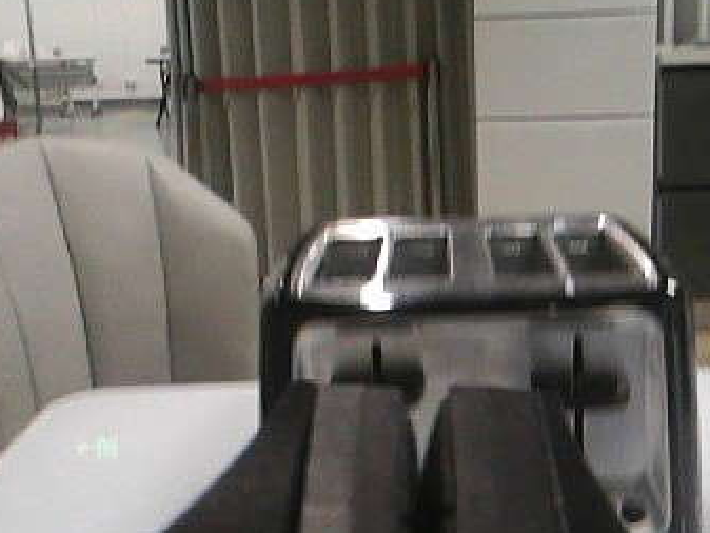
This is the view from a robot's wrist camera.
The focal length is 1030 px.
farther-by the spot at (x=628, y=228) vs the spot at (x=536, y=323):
0.15 metres
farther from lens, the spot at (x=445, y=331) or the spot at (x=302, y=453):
The spot at (x=445, y=331)
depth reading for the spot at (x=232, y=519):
0.09 metres
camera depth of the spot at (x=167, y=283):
1.68 metres
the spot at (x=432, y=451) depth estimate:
0.11 metres
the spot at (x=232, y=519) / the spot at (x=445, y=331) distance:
0.50 metres
